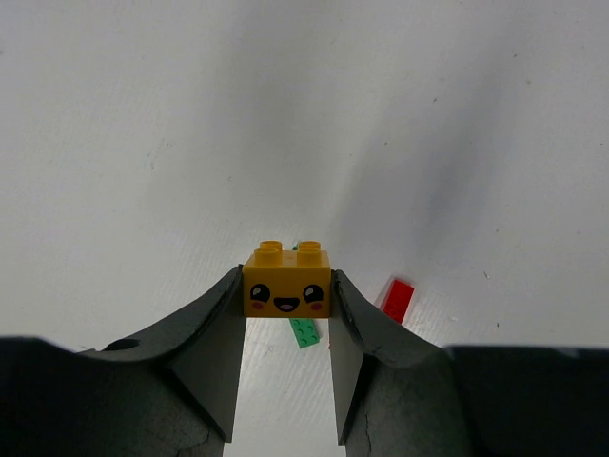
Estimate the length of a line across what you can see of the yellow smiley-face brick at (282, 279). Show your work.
Physical span ≈ 3.1 cm
Endpoints: (244, 279), (330, 279)
Apparent span = 330 - 244 = 86 px
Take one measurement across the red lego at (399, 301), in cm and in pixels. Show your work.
Physical span ≈ 1.8 cm
Endpoints: (386, 295), (408, 305)
Apparent span = sqrt((408 - 386)^2 + (305 - 295)^2) = 24 px
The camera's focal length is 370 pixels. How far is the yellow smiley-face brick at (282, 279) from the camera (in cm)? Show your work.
Distance from the camera = focal length * physical span / apparent span = 370 * 3.1 / 86 = 13.3 cm
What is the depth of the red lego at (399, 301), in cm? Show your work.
Distance from the camera = focal length * physical span / apparent span = 370 * 1.8 / 24 = 27.8 cm
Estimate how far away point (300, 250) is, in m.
0.143
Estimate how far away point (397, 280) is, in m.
0.283
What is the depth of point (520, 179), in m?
0.273
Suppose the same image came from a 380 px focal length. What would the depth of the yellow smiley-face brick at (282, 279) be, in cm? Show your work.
Distance from the camera = focal length * physical span / apparent span = 380 * 3.1 / 86 = 13.7 cm
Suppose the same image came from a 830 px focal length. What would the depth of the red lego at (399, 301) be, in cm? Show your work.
Distance from the camera = focal length * physical span / apparent span = 830 * 1.8 / 24 = 62.2 cm
